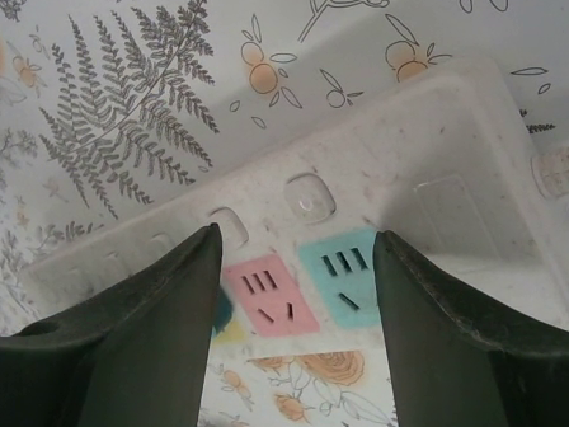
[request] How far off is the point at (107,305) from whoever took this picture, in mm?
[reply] Relative to the camera, the point at (107,305) sits at a depth of 90 millimeters.
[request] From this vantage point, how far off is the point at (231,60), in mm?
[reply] The point at (231,60) lies at roughly 187 millimeters from the camera.
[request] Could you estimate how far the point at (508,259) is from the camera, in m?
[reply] The z-distance from the camera to the point at (508,259) is 0.130 meters.
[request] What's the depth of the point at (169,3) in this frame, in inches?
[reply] The camera is separated from the point at (169,3) by 7.5 inches.
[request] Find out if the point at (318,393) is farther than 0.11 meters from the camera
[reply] yep
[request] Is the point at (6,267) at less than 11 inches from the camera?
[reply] nope
